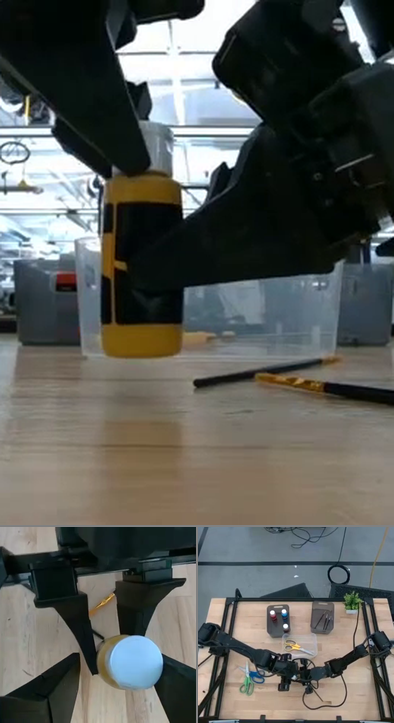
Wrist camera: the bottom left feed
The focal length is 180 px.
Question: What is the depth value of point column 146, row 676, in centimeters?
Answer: Maybe 8.6 centimeters.

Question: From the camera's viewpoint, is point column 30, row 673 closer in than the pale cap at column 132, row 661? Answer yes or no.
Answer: No

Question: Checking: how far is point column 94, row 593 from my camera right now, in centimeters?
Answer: Estimated at 21.0 centimeters.

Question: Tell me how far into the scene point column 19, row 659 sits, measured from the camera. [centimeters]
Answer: I'd say 19.0 centimeters.

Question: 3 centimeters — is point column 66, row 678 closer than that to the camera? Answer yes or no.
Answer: No

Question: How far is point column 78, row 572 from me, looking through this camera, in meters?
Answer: About 0.115 meters from the camera.

